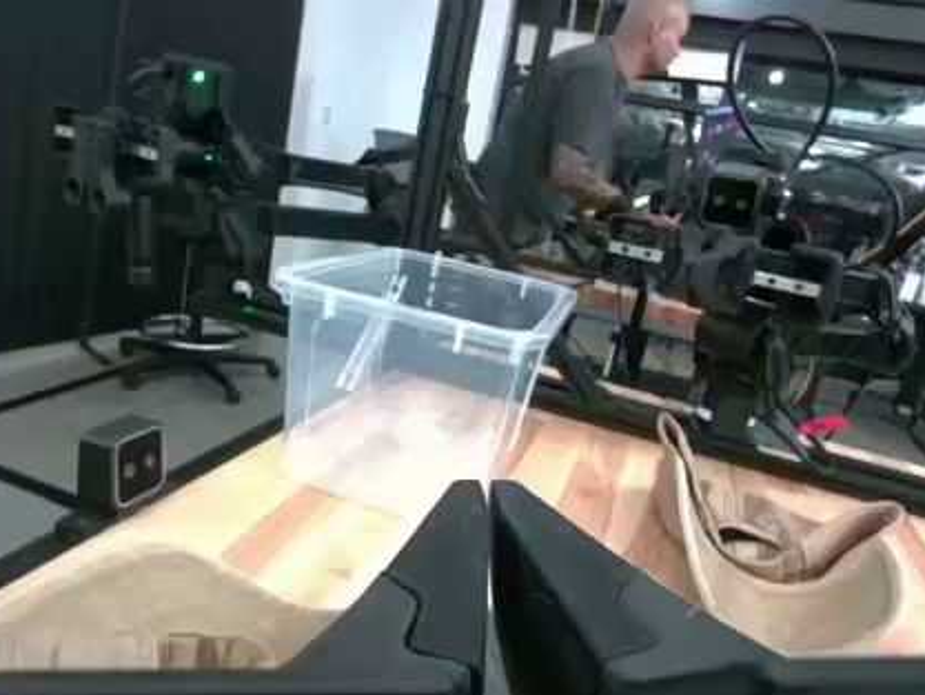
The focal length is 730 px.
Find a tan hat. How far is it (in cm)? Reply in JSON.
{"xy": [797, 578], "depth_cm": 49.9}
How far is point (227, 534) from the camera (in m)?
0.447
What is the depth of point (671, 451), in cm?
54.7
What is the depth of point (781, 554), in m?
0.514
